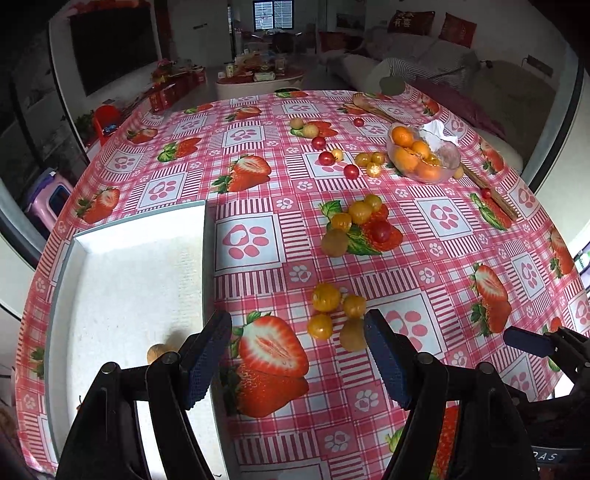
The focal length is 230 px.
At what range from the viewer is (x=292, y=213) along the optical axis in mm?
252

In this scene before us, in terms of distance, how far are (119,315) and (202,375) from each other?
0.173 meters

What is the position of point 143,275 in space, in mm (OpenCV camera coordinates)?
(-162, 24, 200)

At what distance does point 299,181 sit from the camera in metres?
0.285

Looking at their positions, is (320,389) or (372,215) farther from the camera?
(372,215)

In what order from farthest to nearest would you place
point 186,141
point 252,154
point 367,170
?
point 186,141 → point 252,154 → point 367,170

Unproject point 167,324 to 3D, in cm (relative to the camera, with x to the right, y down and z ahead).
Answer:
(-11.6, 6.4, 17.3)

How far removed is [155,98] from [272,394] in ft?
10.711

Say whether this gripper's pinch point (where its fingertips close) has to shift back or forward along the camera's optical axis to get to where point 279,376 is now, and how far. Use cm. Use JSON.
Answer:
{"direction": "forward", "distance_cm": 2.7}

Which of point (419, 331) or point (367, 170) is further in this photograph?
point (367, 170)

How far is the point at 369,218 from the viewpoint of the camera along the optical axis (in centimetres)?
23.4

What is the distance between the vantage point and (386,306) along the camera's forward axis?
0.623 feet

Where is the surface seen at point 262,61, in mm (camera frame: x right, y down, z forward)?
(-290, -1582, 1380)

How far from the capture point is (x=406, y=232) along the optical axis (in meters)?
0.238

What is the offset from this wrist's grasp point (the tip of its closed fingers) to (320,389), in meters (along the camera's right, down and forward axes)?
(0.018, 0.070, 0.021)

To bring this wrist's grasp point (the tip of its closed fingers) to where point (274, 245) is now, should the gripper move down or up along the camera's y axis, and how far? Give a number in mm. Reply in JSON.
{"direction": "up", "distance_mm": 42}

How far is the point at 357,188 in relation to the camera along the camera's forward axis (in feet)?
0.919

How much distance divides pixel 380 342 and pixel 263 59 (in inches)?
83.79

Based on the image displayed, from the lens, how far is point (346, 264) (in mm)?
215

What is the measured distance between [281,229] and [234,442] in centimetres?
20.6

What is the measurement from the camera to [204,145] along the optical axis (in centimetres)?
35.3

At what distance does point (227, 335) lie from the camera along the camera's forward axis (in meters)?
0.106

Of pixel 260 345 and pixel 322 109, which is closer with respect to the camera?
pixel 260 345

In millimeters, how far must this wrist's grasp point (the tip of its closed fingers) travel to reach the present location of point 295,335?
57

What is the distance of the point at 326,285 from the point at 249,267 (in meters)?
0.076

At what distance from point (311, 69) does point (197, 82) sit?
1.871 meters

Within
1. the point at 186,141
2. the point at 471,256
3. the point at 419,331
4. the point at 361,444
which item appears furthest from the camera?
the point at 186,141
